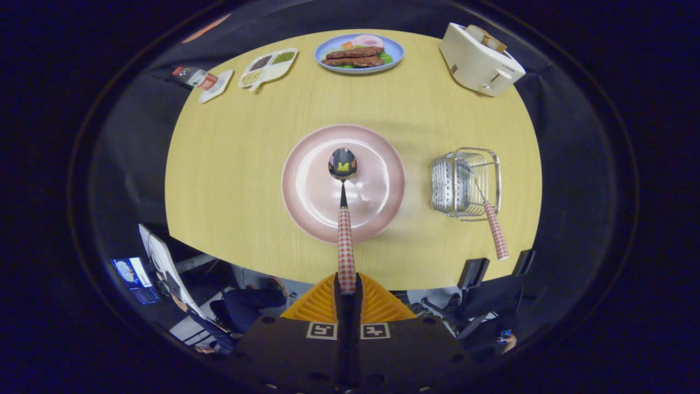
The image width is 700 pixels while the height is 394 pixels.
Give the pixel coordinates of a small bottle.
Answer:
(191, 76)

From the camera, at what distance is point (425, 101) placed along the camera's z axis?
0.876 feet

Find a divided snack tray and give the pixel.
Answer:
[268, 67]

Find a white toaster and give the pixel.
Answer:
(479, 59)

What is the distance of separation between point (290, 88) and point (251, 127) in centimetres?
12.9

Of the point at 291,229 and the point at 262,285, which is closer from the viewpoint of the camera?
the point at 291,229

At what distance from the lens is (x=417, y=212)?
0.936 feet

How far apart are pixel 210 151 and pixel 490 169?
63.4 centimetres

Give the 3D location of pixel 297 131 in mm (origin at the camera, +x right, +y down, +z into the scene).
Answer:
(-107, -147, 292)

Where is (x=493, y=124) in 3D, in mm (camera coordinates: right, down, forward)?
(301, -189, 253)

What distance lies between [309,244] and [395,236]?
15.6 centimetres

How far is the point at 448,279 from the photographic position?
0.945 ft

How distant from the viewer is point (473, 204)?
0.271 m

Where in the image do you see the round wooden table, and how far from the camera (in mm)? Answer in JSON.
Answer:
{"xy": [235, 164], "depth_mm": 308}

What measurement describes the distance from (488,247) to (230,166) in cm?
58.6

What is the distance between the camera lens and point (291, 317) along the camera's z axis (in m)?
0.070

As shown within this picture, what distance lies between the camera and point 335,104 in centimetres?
28.3

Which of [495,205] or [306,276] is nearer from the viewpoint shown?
[495,205]

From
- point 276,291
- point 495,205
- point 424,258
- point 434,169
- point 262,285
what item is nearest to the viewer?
point 495,205

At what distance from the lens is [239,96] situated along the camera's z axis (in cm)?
29.7

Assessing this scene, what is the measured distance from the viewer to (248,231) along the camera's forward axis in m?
0.316

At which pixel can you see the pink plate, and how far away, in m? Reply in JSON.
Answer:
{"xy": [305, 213], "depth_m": 0.293}

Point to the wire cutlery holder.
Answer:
(467, 183)
